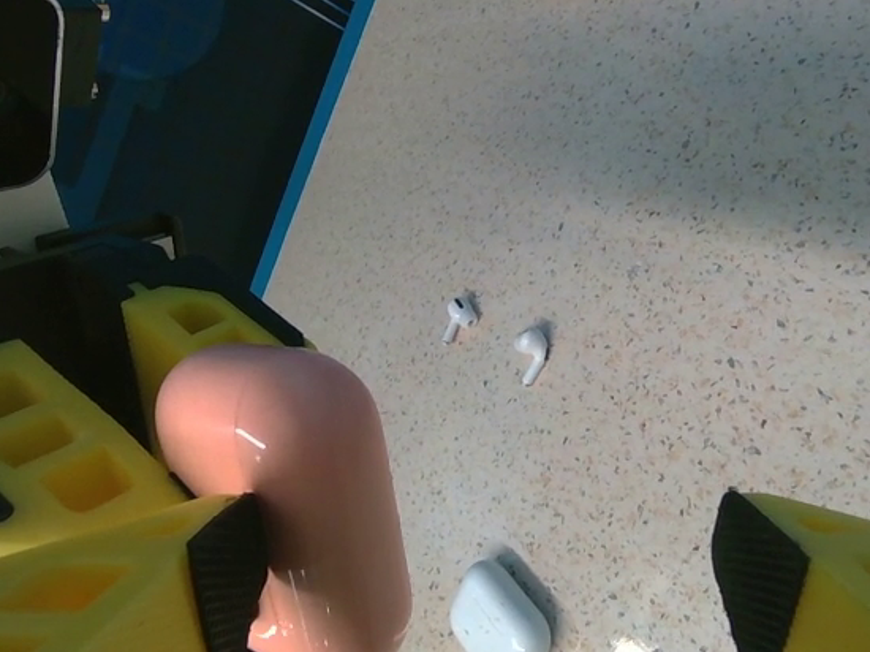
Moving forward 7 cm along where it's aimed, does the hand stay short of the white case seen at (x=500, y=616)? yes
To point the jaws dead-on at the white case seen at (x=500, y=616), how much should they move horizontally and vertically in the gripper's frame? right: 0.8 cm; down: 20.2 cm
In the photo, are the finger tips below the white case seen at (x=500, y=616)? no
